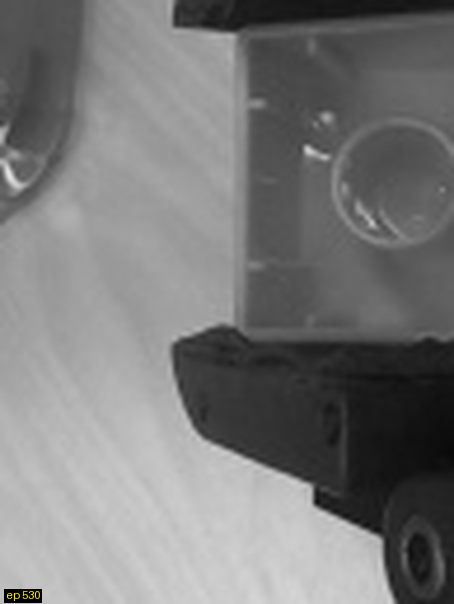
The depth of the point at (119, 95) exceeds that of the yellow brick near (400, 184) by 0.112 meters.
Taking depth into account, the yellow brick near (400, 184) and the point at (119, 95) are 0.121 meters apart.
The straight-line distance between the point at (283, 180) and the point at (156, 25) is 0.114 meters.
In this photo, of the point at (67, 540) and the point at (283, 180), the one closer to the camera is the point at (283, 180).
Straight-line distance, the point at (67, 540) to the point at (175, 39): 0.101 meters.
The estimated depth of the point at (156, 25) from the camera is 0.197 meters.
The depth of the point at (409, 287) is 0.092 meters.
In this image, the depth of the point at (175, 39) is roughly 0.196 meters.
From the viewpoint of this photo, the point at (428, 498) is 0.072 meters away.
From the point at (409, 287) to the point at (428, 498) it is 0.025 meters.
